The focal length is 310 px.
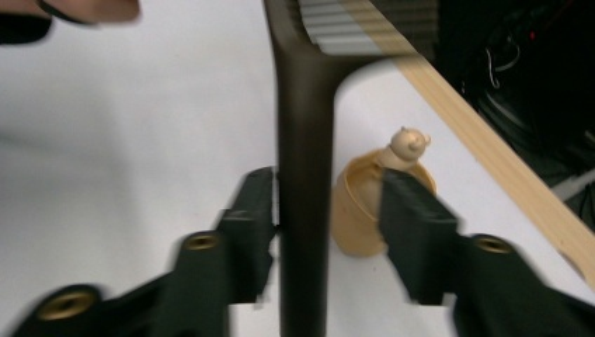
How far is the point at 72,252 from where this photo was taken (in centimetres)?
23.9

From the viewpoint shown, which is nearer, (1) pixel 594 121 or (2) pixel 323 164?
(2) pixel 323 164

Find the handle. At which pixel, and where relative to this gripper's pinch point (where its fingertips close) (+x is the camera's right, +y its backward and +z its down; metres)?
(302, 174), offset (-0.007, 0.028, -0.005)

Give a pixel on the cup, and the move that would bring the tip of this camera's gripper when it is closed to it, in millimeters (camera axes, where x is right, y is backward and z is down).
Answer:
(358, 207), offset (35, -105, 21)

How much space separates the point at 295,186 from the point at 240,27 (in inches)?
16.27

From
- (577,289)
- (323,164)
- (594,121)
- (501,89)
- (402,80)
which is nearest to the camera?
(323,164)

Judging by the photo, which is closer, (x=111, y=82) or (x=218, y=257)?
(x=218, y=257)

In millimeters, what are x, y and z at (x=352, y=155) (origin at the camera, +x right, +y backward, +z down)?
(63, -342, -15)

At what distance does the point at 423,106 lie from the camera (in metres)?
0.409

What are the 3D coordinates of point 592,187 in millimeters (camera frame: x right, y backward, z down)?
(1334, -1369, 86)

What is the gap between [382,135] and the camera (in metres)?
0.366

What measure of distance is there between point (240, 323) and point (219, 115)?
8.32 inches

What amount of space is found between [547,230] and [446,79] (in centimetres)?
118.7

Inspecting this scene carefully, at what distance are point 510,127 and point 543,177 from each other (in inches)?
11.20

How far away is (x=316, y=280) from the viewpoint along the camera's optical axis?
0.304ft

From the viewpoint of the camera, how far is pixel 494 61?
4.499 feet

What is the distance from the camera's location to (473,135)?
429 mm

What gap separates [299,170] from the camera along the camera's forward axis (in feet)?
0.275

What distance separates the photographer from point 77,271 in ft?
0.762
